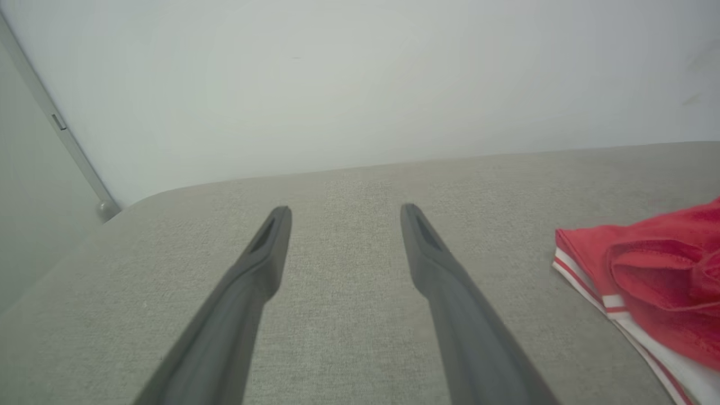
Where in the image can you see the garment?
(653, 270)

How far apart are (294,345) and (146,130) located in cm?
65.9

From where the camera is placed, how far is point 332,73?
54.5 centimetres

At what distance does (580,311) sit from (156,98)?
30.19 inches

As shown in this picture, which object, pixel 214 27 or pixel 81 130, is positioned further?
pixel 81 130

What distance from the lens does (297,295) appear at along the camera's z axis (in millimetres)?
233

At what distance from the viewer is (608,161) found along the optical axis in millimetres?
383

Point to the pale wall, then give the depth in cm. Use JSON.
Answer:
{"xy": [337, 84], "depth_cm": 55.4}

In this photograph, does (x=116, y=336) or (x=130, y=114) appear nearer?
(x=116, y=336)

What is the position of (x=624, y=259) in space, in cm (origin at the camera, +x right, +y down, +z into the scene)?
(17.5, 4.4, 17.7)

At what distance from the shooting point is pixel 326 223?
1.033ft

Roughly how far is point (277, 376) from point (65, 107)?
80.4 cm

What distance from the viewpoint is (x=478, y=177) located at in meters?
0.38

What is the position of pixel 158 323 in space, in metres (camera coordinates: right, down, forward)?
(-0.170, 0.109, 0.222)

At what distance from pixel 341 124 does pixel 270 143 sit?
167 mm

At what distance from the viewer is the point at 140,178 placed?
0.68m

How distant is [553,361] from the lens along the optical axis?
0.564 ft

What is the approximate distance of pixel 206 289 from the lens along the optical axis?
0.25 meters

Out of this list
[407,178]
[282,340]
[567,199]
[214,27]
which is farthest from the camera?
[214,27]
